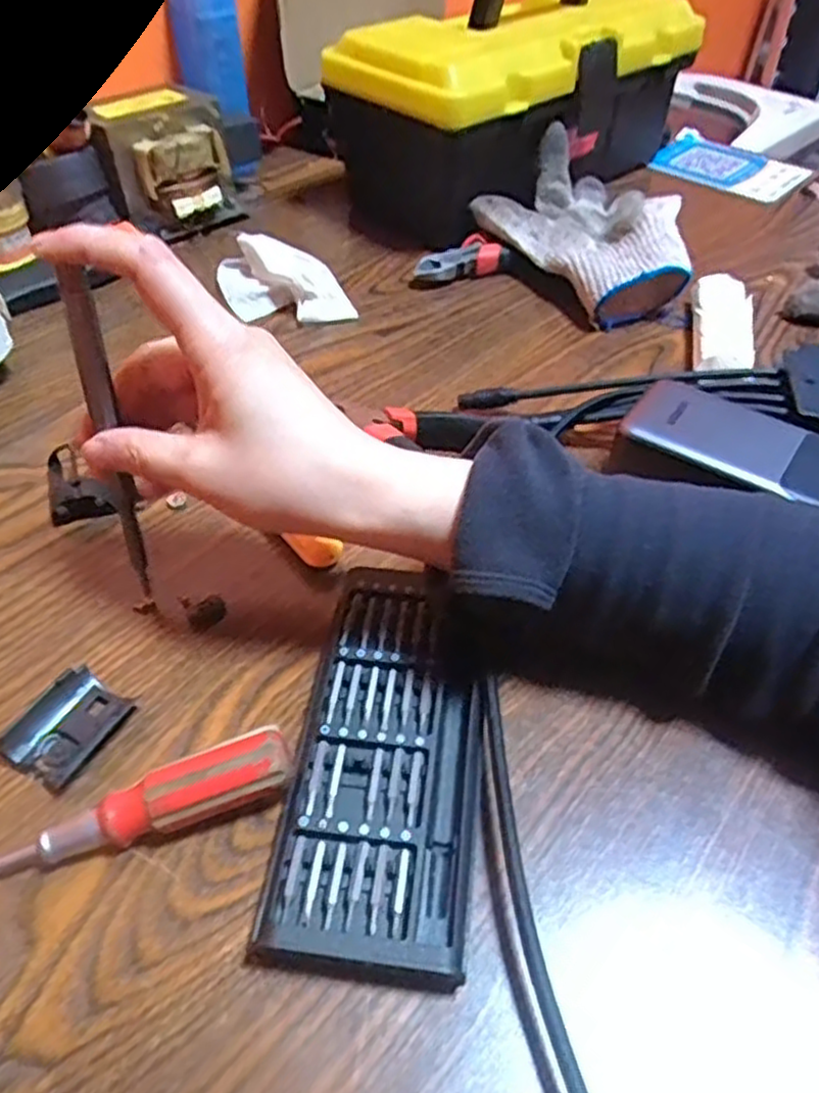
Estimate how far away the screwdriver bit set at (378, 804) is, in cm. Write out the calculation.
Edge pixels: (422, 573), (357, 976)
Physical span across the line of sight ≈ 15.0 cm
Span in pixels = √((422 - 357)² + (976 - 573)²) = 408 px
Focal length ≈ 750 px
Distance from the camera = focal length · physical span / span in pixels = 750 · 15.0 / 408 = 27.6 cm
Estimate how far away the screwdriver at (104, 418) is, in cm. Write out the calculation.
Edge pixels: (69, 264), (147, 612)
Physical span across the line of sight ≈ 13.8 cm
Span in pixels = √((147 - 69)² + (612 - 264)²) = 357 px
Distance from the camera = focal length · physical span / span in pixels = 750 · 13.8 / 357 = 29.0 cm
